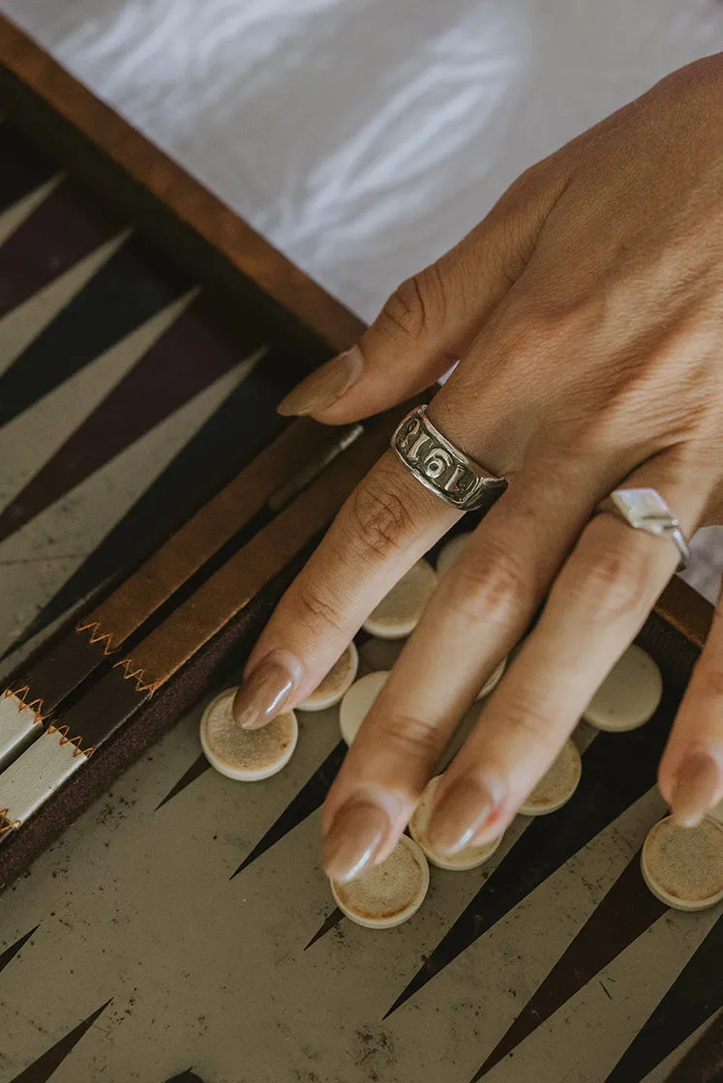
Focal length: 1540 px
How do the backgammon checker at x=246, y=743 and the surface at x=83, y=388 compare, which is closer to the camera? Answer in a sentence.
The backgammon checker at x=246, y=743 is in front.
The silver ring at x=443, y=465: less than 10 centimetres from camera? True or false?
false
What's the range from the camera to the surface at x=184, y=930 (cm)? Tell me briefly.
About 29.5 centimetres from the camera.
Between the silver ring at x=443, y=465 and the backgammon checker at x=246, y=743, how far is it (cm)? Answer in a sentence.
I'd say 6.9 centimetres.
